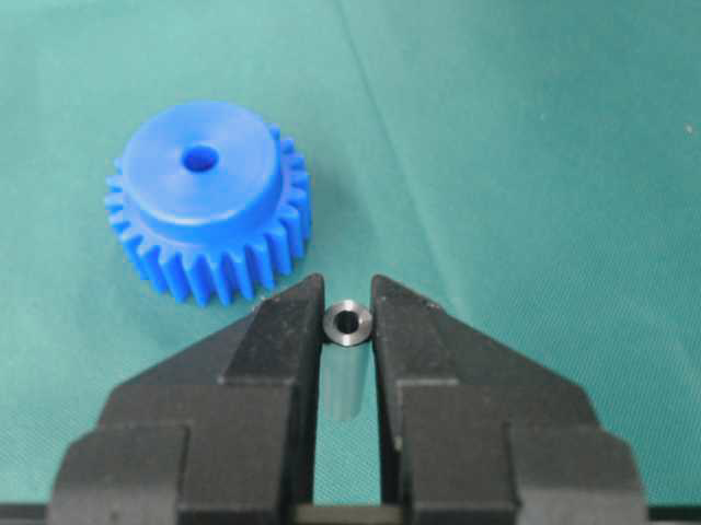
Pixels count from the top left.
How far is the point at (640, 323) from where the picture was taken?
~27.9 centimeters

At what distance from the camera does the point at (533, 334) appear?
~27.7 centimeters

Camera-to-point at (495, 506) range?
~7.9 centimeters

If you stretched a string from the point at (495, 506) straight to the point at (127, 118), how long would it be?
~30.1 centimeters

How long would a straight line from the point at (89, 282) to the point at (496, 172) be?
~18.1 centimeters

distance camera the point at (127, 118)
~33.6 centimeters

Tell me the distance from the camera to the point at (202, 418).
~8.6 centimeters

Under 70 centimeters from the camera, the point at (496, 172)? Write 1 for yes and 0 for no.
1

